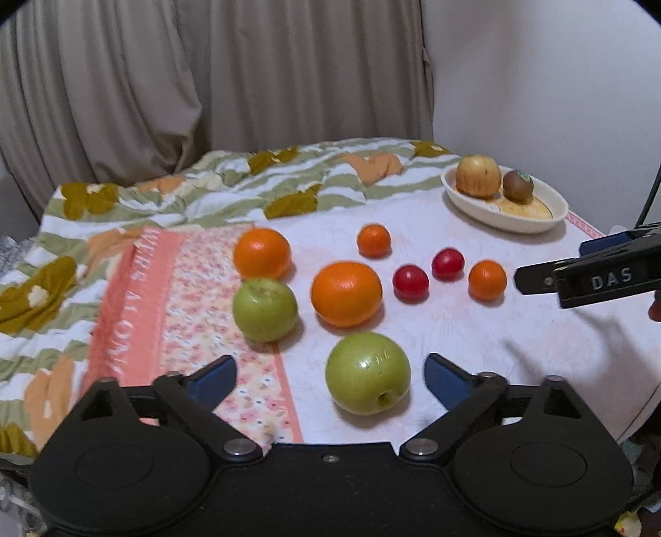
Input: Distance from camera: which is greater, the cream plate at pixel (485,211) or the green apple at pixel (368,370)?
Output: cream plate
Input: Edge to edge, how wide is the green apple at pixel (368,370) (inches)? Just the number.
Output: 2.0
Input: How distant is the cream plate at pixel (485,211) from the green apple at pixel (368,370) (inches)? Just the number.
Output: 10.6
